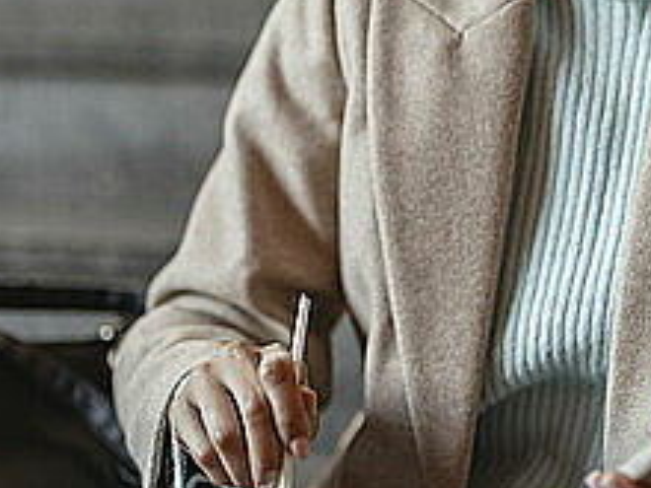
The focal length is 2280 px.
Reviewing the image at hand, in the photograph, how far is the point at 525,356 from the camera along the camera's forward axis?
1.40 m

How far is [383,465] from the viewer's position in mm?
1422

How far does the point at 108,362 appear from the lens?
1.57 metres

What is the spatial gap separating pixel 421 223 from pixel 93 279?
0.68 metres

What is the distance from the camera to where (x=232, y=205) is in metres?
1.49

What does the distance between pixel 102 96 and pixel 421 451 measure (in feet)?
3.09

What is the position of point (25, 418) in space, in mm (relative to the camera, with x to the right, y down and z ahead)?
(-197, 115, 1535)

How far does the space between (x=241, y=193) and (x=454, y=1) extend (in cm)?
19

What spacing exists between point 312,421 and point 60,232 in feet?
2.81

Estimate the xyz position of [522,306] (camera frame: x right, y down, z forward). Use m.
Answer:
(0.12, 0.04, 1.41)

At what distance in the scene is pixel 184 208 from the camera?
226 centimetres

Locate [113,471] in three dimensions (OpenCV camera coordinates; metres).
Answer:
(-0.14, 0.15, 1.54)

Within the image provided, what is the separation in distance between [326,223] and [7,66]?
2.83 feet

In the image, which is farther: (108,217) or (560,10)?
(108,217)

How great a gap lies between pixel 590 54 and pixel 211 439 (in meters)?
0.36

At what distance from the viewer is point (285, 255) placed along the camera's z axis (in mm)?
1484

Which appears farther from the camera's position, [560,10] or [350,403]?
[350,403]

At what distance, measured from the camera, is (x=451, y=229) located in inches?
55.1

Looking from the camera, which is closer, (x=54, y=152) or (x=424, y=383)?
(x=424, y=383)

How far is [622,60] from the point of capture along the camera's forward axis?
56.0 inches

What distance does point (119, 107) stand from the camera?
2258 mm
